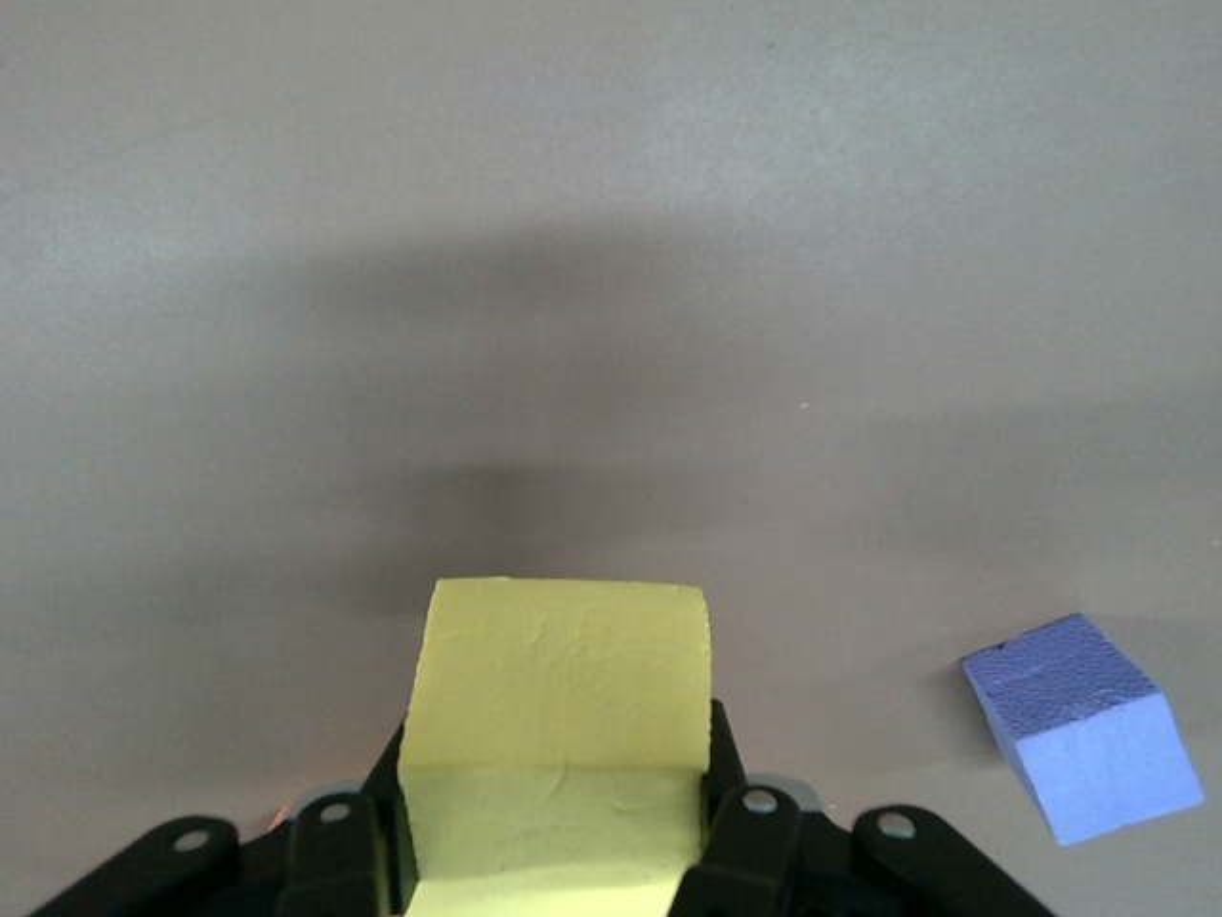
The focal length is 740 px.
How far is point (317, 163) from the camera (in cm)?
29.4
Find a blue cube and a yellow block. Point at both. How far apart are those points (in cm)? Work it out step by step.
Blue cube: at (1083, 726), depth ≈ 28.9 cm
Yellow block: at (554, 755), depth ≈ 12.1 cm
Offset across the image ≈ 20.3 cm
Depth offset = 28.9 − 12.1 = 16.8 cm
Distance = √(offset across the image² + depth offset²) = √(20.3² + 16.8²) = 26.4 cm
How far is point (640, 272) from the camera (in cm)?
30.0
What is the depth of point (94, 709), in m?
0.389
